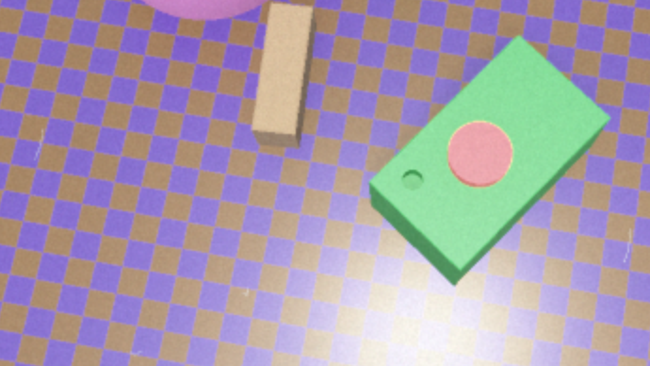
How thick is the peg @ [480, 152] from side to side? approx. 1 inch
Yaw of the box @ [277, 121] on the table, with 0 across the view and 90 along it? approx. 83 degrees
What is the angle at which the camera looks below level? approx. 77 degrees
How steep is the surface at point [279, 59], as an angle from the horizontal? approx. 0 degrees
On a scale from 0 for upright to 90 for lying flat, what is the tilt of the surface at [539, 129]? approx. 90 degrees
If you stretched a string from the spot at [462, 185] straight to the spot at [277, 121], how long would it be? approx. 4 inches
